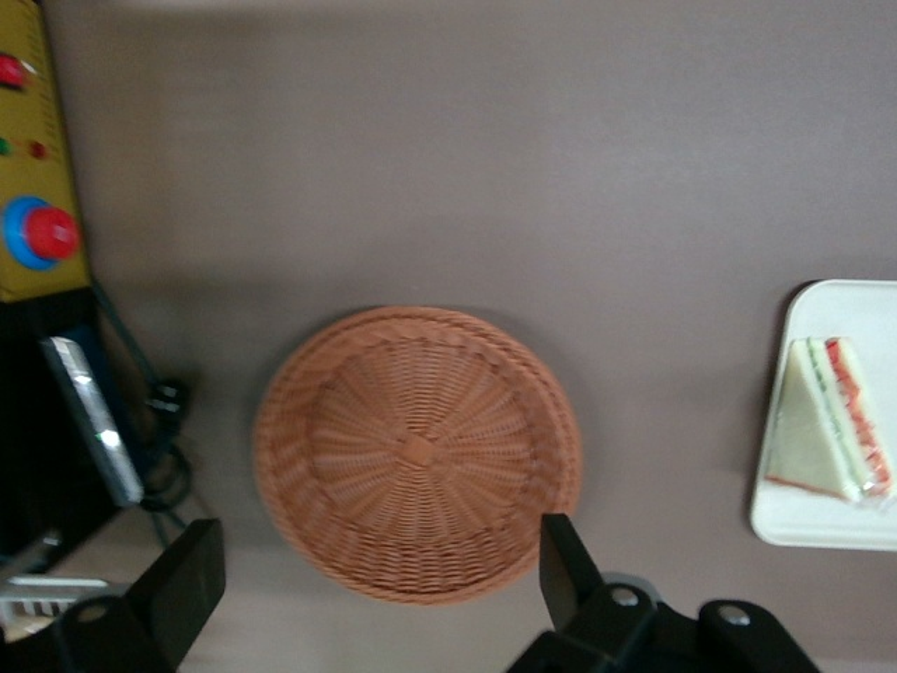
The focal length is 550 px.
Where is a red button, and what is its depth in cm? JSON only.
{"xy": [51, 230], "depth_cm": 43.3}
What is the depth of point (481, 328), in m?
0.455
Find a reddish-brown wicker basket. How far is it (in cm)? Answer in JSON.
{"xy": [418, 447], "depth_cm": 52.3}
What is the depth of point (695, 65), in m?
0.444
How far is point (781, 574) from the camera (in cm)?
55.8
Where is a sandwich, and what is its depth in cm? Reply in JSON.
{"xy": [827, 449], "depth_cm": 44.5}
